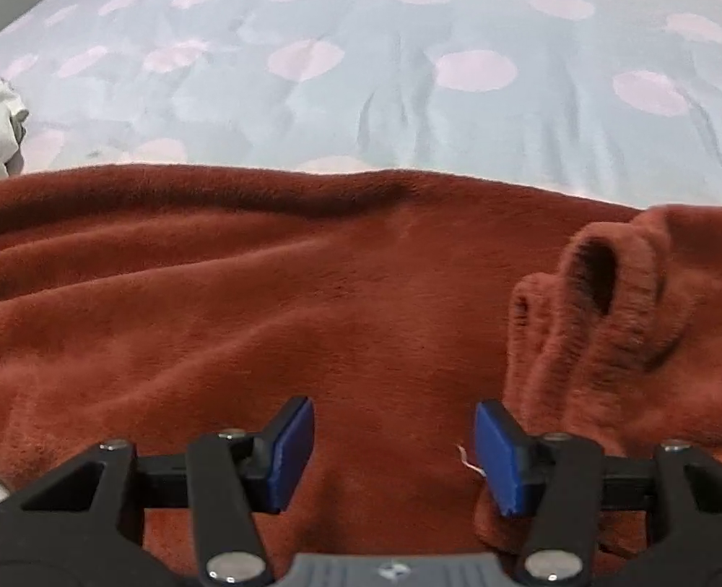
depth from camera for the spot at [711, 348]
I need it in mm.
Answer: 179 mm
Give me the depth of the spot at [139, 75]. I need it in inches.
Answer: 18.6 in
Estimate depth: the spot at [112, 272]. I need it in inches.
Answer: 10.7 in
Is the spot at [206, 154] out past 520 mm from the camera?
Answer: No
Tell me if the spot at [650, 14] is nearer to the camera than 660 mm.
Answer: Yes
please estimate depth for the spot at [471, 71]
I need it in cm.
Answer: 39.8 cm
